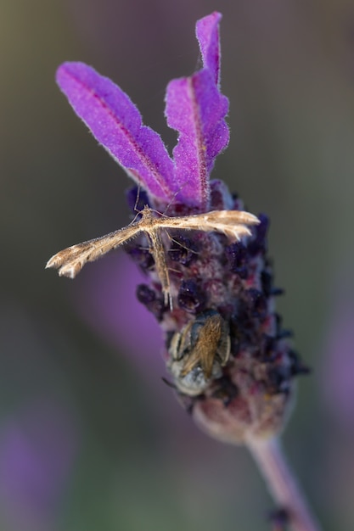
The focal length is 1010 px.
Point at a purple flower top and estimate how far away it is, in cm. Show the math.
Position in the image: (145, 142)
Opposite edges: (57, 75), (218, 153)
Size in the image = √((218 − 57)² + (153 − 75)²) = 179 px
Real size ≈ 1.4 cm
Depth = focal length × real size ÷ size in the image = 1010 × 1.4 ÷ 179 = 7.9 cm
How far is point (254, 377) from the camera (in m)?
0.094
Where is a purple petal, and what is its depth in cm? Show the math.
Position in the image: (118, 127)
Opposite edges: (65, 63), (172, 195)
Size in the image = √((172 − 65)² + (195 − 63)²) = 170 px
Real size ≈ 1.4 cm
Depth = focal length × real size ÷ size in the image = 1010 × 1.4 ÷ 170 = 8.3 cm
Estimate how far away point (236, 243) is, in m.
0.087
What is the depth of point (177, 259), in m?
0.087
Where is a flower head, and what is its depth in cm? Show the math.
Position in the image: (194, 250)
Opposite edges: (89, 67), (255, 433)
Size in the image = √((255 − 89)² + (433 − 67)²) = 402 px
Real size ≈ 3.5 cm
Depth = focal length × real size ÷ size in the image = 1010 × 3.5 ÷ 402 = 8.8 cm
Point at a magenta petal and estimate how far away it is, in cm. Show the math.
Position in the image: (196, 133)
Opposite edges: (196, 72), (196, 206)
Size in the image = 206 − 72 = 134 px
Real size ≈ 1.1 cm
Depth = focal length × real size ÷ size in the image = 1010 × 1.1 ÷ 134 = 8.3 cm
